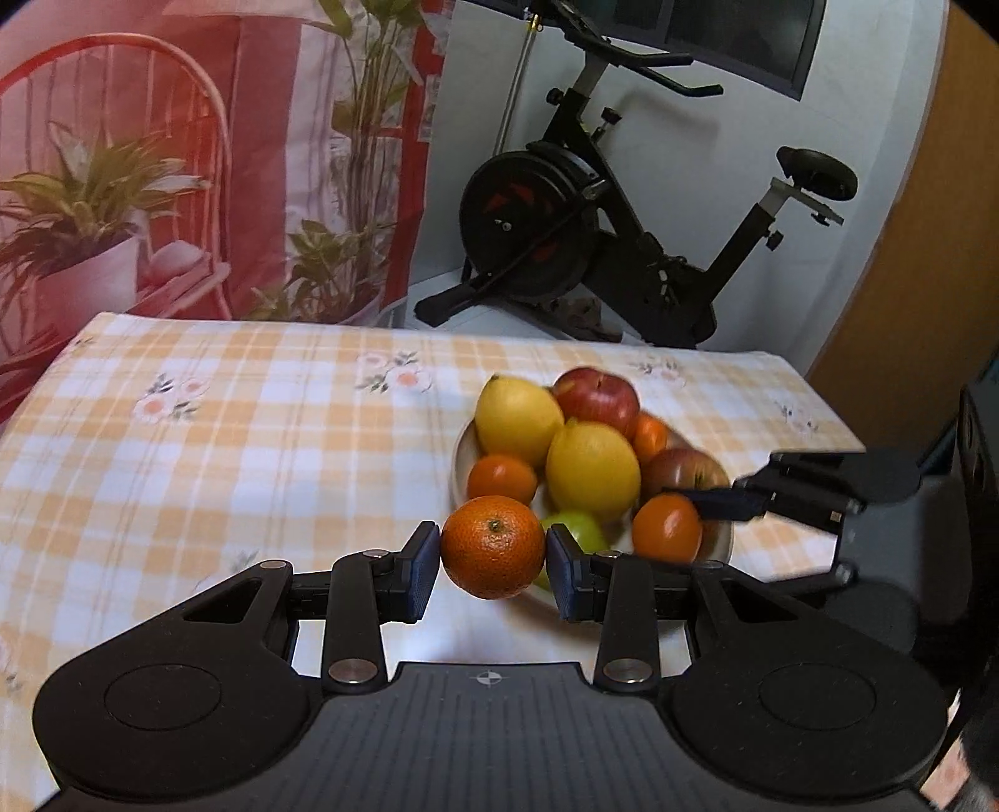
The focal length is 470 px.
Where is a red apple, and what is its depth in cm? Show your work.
Location: (587, 393)
Opposite edges: (555, 382), (638, 414)
Apparent span = sqrt((638 - 555)**2 + (414 - 382)**2) = 89 px
True span ~ 6.2 cm
Depth = focal length * true span / apparent span = 470 * 6.2 / 89 = 32.7 cm
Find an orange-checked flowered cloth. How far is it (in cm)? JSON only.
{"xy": [172, 455], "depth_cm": 26.8}
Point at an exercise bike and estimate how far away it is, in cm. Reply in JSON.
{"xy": [529, 215], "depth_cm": 124.8}
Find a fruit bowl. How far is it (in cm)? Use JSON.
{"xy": [716, 548], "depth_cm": 27.2}
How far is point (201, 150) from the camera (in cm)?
41.6
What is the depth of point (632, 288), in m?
1.212
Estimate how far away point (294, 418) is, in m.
0.320
